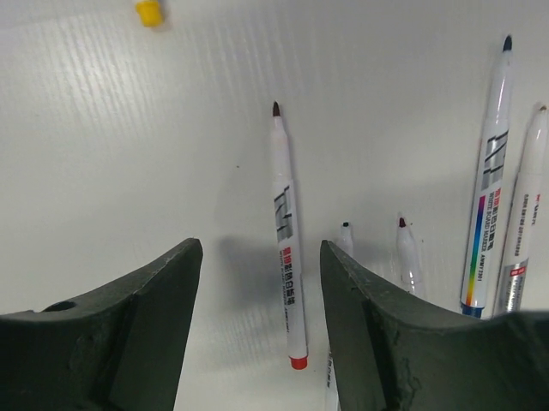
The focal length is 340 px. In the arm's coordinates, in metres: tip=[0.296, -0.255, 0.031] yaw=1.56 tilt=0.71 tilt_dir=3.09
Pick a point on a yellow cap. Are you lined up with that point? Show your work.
Yellow cap: at (149, 20)
Where the gripper would land if lowered vertically: (275, 241)
Error right in the picture ≈ -0.054 m
Error up in the picture ≈ 0.098 m
Picture right, in the arm's axes = (cos(yaw), sin(yaw)) = (cos(1.56), sin(1.56)) = (0.011, 1.000)
Picture up, in the arm's axes = (-sin(yaw), cos(yaw)) = (-1.000, 0.011)
Move = error right × picture right + error up × picture up = -0.054 × (0.011, 1.000) + 0.098 × (-1.000, 0.011) = (-0.099, -0.053) m
New position = tip + move = (0.296, -0.255) + (-0.099, -0.053) = (0.197, -0.308) m
Distance to move = √((-0.099)² + (-0.053)²) = 0.112 m
Lined up (within 0.02 m)? 0.112 ≥ 0.02, so no
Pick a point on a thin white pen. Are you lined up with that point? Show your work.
Thin white pen: at (283, 183)
Where the gripper would land if lowered vertically: (275, 241)
Error right in the picture ≈ 0.004 m
Error up in the picture ≈ 0.028 m
Picture right, in the arm's axes = (cos(yaw), sin(yaw)) = (cos(1.56), sin(1.56)) = (0.011, 1.000)
Picture up, in the arm's axes = (-sin(yaw), cos(yaw)) = (-1.000, 0.011)
Move = error right × picture right + error up × picture up = 0.004 × (0.011, 1.000) + 0.028 × (-1.000, 0.011) = (-0.028, 0.004) m
New position = tip + move = (0.296, -0.255) + (-0.028, 0.004) = (0.268, -0.251) m
Distance to move = √((-0.028)² + 0.004²) = 0.028 m
Lined up (within 0.02 m)? 0.028 ≥ 0.02, so no
